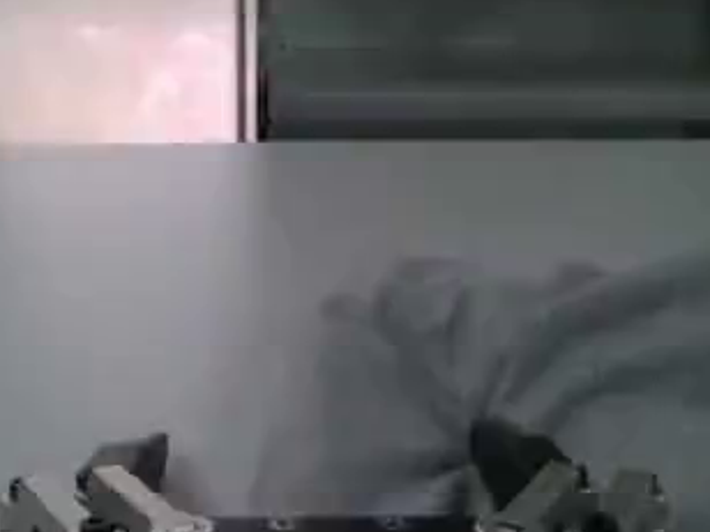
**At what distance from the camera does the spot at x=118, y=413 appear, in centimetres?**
Somewhere near 25.0 centimetres.

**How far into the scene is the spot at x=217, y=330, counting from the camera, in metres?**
0.307 metres.

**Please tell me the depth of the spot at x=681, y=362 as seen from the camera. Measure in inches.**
Somewhere near 11.9 inches.

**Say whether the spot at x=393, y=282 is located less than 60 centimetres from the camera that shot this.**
yes

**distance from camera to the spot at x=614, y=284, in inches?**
Estimated at 13.7 inches.

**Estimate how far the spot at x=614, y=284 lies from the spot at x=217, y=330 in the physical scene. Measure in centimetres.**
Estimated: 17.6 centimetres.

